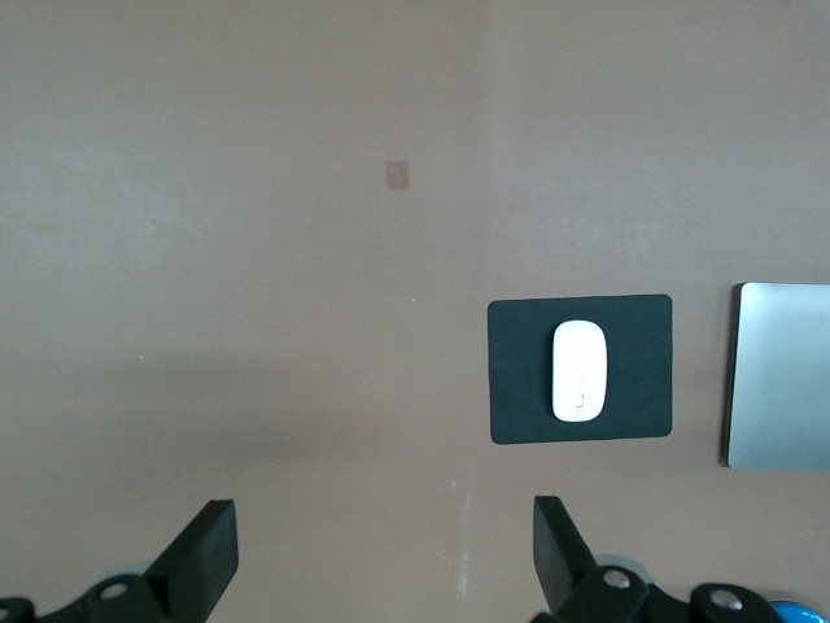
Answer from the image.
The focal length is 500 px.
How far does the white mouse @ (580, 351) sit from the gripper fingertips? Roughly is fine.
The fingertips are 43 cm from the white mouse @ (580, 351).

